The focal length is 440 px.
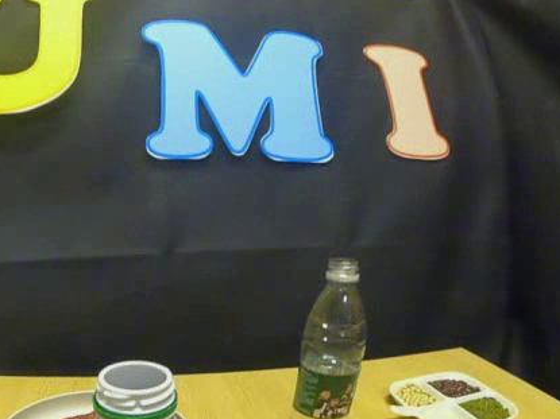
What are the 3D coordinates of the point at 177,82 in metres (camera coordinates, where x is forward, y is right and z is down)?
(0.662, -0.145, -0.233)

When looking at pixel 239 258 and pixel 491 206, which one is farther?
pixel 491 206

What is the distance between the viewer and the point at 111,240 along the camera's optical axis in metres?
0.60

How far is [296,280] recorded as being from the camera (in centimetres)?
73.1

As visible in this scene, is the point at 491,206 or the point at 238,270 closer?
the point at 238,270

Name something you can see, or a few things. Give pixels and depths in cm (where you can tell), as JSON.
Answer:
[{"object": "small divided dish", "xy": [454, 403], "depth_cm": 47.2}, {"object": "clear water bottle", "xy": [329, 368]}]

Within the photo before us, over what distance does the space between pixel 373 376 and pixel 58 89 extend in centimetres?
65.8

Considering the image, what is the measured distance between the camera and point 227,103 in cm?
69.6

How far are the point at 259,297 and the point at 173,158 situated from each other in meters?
0.28

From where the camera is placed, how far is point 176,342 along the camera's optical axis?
2.079 feet

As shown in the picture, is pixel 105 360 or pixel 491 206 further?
pixel 491 206

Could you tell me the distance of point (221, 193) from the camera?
26.79 inches

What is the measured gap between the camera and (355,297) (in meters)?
0.39

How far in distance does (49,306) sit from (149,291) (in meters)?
0.15

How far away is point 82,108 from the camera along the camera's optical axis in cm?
59.4

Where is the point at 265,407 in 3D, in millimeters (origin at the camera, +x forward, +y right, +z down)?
(470, -6, 262)

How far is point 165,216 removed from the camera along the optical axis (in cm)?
63.9

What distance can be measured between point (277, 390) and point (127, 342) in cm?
24.5
